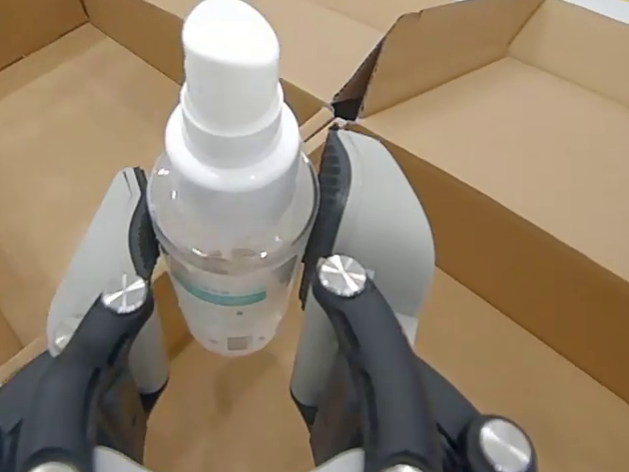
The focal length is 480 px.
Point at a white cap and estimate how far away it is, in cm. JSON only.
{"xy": [232, 136], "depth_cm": 8.4}
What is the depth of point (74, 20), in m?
0.468
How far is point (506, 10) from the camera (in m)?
0.346
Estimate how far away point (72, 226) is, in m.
0.322
